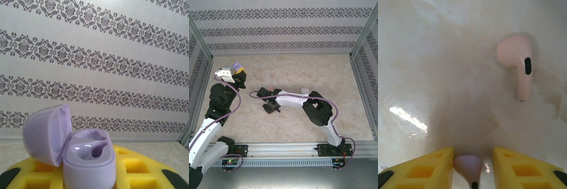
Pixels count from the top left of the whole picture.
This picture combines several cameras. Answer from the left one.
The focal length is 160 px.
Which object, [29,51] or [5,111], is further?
[5,111]

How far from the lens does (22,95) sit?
531 millimetres

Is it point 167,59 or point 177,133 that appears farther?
point 177,133

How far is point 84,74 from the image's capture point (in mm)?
572

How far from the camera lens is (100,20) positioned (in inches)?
20.13

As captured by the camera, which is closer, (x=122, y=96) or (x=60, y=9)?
(x=60, y=9)

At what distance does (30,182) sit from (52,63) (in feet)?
1.624

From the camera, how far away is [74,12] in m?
0.476

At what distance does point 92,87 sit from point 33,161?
0.536m

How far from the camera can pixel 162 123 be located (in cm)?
81.2

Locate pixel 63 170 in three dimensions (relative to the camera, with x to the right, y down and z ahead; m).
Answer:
(-0.012, 0.029, 0.058)

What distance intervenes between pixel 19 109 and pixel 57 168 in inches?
21.50

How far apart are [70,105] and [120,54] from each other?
0.894ft

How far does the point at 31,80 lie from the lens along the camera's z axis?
1.709 ft

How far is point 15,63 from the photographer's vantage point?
1.585ft

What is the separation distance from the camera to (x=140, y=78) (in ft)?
2.151

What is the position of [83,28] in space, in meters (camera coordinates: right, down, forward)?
(-0.037, -0.216, 0.504)

